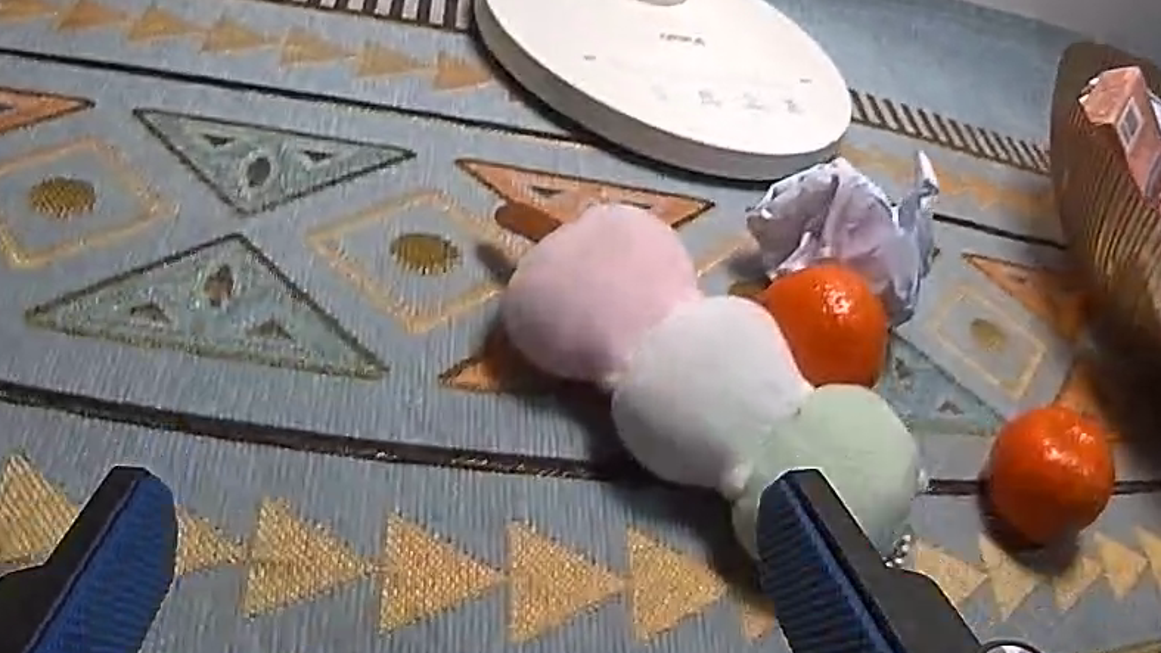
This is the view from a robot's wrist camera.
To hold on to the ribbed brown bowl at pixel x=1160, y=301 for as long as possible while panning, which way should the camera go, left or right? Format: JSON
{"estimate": "right"}

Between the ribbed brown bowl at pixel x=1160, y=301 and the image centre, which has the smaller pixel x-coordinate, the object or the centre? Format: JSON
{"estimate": "the centre"}

